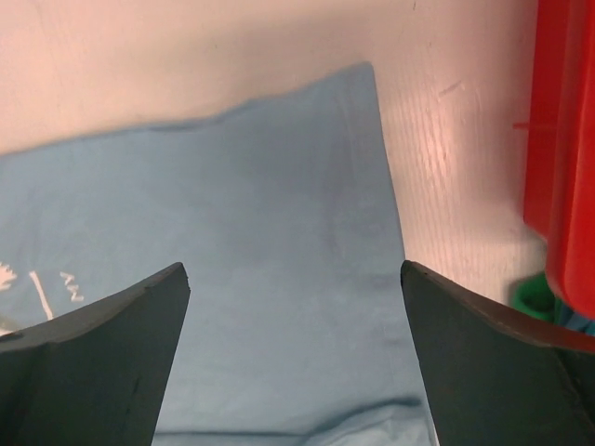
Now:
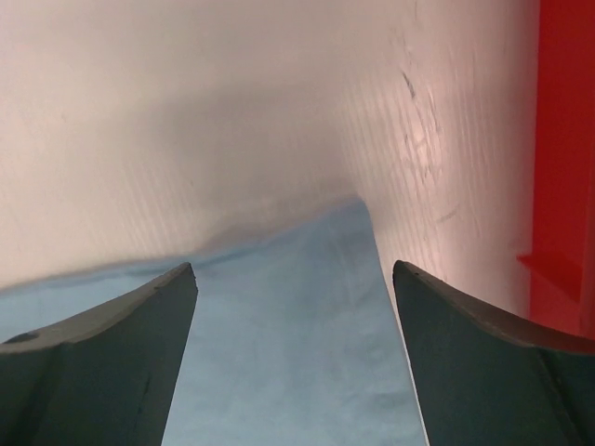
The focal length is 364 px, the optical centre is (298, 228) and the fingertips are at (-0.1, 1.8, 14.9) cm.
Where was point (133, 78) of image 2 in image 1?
out of view
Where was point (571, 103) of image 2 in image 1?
out of view
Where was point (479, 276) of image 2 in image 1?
[477, 151]
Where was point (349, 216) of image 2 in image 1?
[357, 82]
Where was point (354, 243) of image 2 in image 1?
[360, 114]
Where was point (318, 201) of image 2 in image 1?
[329, 66]
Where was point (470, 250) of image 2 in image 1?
[470, 124]
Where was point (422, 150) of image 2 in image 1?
[429, 20]
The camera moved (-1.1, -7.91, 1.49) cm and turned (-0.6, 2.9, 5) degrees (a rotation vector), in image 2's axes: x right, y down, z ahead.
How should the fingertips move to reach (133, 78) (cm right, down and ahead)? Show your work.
Same point in image 1: out of view, so can't triangulate
Depth ≈ 17.3 cm
Right of the camera = (x − centre x) × depth ÷ focal length = (133 − 298) × 17.3 ÷ 364 = -7.8 cm
Down from the camera = (y − centre y) × depth ÷ focal length = (78 − 228) × 17.3 ÷ 364 = -7.1 cm
Offset = (right, down, depth) − fingertips = (-7.8, -7.1, 17.3) − (-0.1, 1.8, 14.9) = (-7.7, -8.9, 2.4) cm
Would closing now pinch that exact spot? no
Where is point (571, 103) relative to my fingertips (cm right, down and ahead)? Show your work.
Same point in image 1: out of view, so can't triangulate
Depth ≈ 14.2 cm
Right of the camera ≈ 10.8 cm
Down from the camera ≈ -4.9 cm
Offset = (right, down, depth) − fingertips = (10.8, -4.9, 14.2) − (-0.1, 1.8, 14.9) = (10.9, -6.7, -0.7) cm
Would closing now pinch that exact spot? no
